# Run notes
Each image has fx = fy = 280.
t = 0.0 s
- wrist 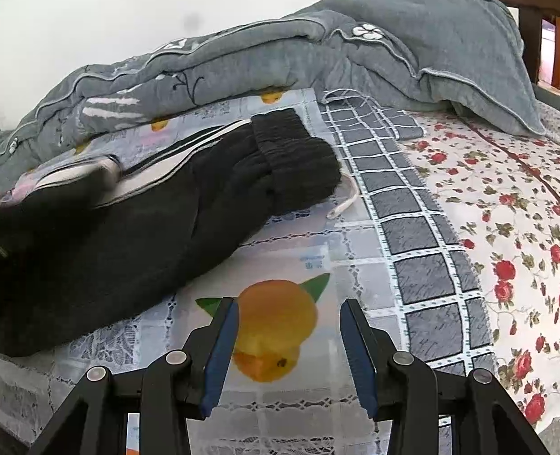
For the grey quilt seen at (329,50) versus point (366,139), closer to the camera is point (366,139).
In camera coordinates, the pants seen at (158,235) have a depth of 21 cm.
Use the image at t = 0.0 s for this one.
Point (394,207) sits 21 cm from the camera.
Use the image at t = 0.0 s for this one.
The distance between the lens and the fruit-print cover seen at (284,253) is 19 cm.
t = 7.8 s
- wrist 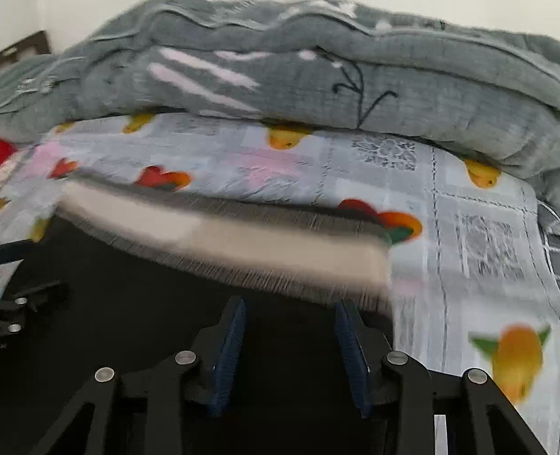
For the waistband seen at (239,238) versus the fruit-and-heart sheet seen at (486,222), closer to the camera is the waistband.
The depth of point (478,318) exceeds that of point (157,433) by 11 cm.
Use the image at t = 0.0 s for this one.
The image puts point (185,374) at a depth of 7 cm.
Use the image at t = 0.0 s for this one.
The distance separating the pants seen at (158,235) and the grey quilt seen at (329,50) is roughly 44 cm.
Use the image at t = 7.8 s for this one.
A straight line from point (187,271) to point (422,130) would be 27 cm long.
